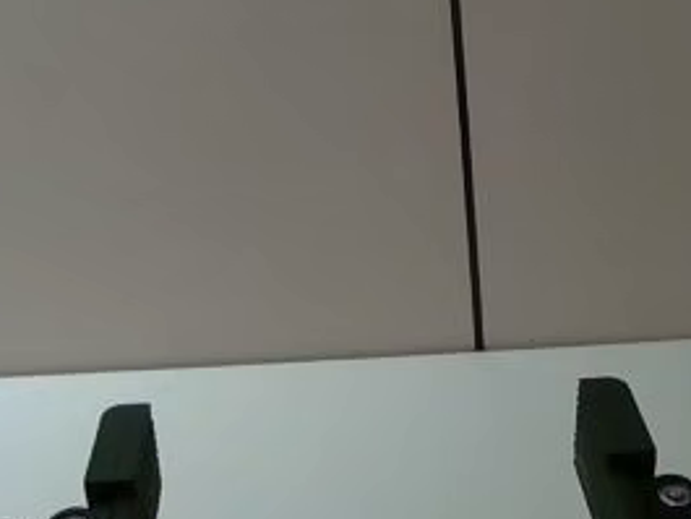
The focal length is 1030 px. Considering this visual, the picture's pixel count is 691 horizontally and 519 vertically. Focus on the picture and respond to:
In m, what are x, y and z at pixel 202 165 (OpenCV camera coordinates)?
(-0.068, -0.045, 0.484)

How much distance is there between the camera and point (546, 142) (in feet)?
1.52

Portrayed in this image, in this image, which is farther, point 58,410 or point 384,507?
point 58,410

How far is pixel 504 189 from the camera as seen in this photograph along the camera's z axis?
0.48 metres

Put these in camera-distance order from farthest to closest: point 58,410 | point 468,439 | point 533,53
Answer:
1. point 58,410
2. point 468,439
3. point 533,53

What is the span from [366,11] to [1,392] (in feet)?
0.93

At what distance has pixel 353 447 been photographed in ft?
1.59

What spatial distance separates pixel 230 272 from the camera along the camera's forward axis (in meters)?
0.52

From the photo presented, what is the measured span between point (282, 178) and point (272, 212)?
20 mm

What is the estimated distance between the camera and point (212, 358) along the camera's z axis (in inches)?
21.50

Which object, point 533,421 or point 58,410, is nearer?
point 533,421

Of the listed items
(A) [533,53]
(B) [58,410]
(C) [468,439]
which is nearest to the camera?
(A) [533,53]

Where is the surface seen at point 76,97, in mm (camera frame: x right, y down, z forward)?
(-124, -75, 470)

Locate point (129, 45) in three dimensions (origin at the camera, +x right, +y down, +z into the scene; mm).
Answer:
(-97, -96, 454)

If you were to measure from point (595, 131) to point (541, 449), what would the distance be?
0.471 feet

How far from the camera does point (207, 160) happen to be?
1.582 feet

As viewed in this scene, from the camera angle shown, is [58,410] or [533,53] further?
[58,410]

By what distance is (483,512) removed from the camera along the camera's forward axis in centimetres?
44.7

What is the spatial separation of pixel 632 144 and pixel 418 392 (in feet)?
0.52

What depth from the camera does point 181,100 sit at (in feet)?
1.53

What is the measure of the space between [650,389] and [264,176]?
0.21 meters

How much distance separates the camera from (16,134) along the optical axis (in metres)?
0.48
